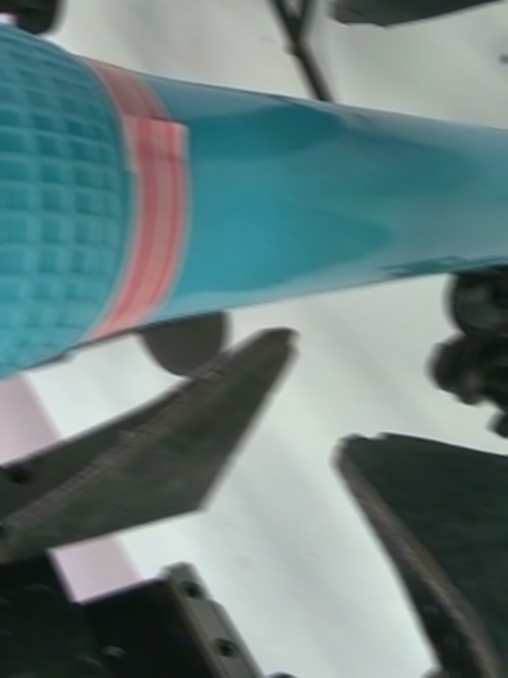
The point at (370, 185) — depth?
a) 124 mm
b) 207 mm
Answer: a) 124 mm
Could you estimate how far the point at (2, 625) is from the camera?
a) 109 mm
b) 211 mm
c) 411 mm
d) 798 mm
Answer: b) 211 mm
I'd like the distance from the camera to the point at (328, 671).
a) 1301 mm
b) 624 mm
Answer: b) 624 mm
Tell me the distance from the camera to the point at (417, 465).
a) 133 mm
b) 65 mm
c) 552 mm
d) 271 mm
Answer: a) 133 mm
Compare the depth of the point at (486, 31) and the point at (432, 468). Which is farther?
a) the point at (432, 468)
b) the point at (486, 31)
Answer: b) the point at (486, 31)
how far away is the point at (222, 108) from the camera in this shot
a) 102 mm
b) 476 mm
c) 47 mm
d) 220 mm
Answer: a) 102 mm
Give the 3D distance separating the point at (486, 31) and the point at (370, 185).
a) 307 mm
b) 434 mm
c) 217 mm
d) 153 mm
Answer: a) 307 mm
